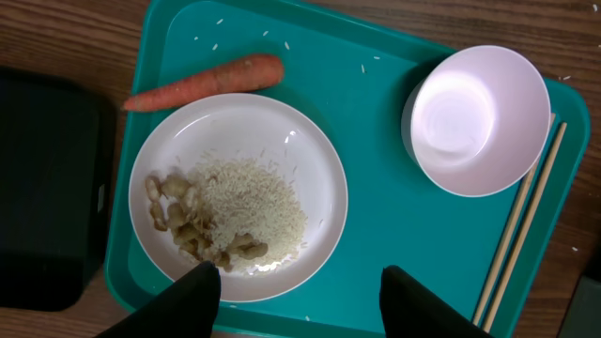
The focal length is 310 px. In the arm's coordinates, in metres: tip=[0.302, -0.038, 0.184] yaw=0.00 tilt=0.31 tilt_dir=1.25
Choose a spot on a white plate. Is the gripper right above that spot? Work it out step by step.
White plate: at (320, 191)
Where the gripper would land: (279, 175)
Gap right in the picture ≈ 0.037 m
Gap up in the picture ≈ -0.014 m
Picture right, in the arm's axes = (cos(yaw), sin(yaw)) = (cos(0.00), sin(0.00)) = (1.000, 0.000)
Picture up, in the arm's axes = (-sin(yaw), cos(yaw)) = (0.000, 1.000)
Move = gap right * picture right + gap up * picture up = 0.037 * (1.000, 0.000) + (-0.014) * (0.000, 1.000) = (0.037, -0.014) m
Goal = tip + move = (0.302, -0.038) + (0.037, -0.014) = (0.339, -0.052) m
Distance to move = sqrt(0.037^2 + (-0.014)^2) = 0.040 m
Lined up (within 0.02 m)? 0.040 >= 0.02, so no
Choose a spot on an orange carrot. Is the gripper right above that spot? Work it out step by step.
Orange carrot: at (208, 80)
Where the gripper would land: (279, 175)
Gap right in the picture ≈ -0.056 m
Gap up in the picture ≈ 0.078 m
Picture right, in the arm's axes = (cos(yaw), sin(yaw)) = (cos(0.00), sin(0.00)) = (1.000, 0.000)
Picture up, in the arm's axes = (-sin(yaw), cos(yaw)) = (0.000, 1.000)
Move = gap right * picture right + gap up * picture up = -0.056 * (1.000, 0.000) + 0.078 * (0.000, 1.000) = (-0.056, 0.078) m
Goal = tip + move = (0.302, -0.038) + (-0.056, 0.078) = (0.246, 0.040) m
Distance to move = sqrt((-0.056)^2 + 0.078^2) = 0.096 m
Lined up (within 0.02 m)? 0.096 >= 0.02, so no
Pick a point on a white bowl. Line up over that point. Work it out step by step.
White bowl: at (479, 118)
Where the gripper would land: (279, 175)
Gap right in the picture ≈ 0.187 m
Gap up in the picture ≈ 0.053 m
Picture right, in the arm's axes = (cos(yaw), sin(yaw)) = (cos(0.00), sin(0.00)) = (1.000, 0.000)
Picture up, in the arm's axes = (-sin(yaw), cos(yaw)) = (0.000, 1.000)
Move = gap right * picture right + gap up * picture up = 0.187 * (1.000, 0.000) + 0.053 * (0.000, 1.000) = (0.187, 0.053) m
Goal = tip + move = (0.302, -0.038) + (0.187, 0.053) = (0.489, 0.015) m
Distance to move = sqrt(0.187^2 + 0.053^2) = 0.194 m
Lined up before moving (within 0.02 m)? 0.194 >= 0.02, so no
